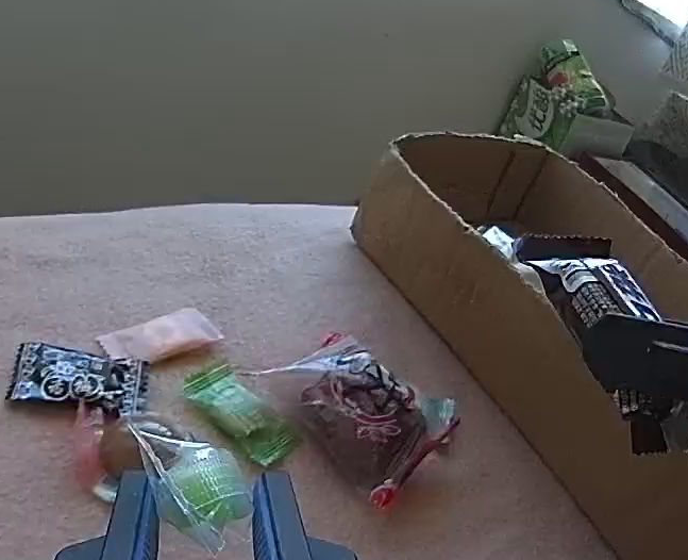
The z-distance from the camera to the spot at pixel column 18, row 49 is 57 cm.
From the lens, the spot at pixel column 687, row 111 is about 116 cm away.
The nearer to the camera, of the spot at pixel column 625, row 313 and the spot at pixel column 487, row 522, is the spot at pixel column 625, row 313.
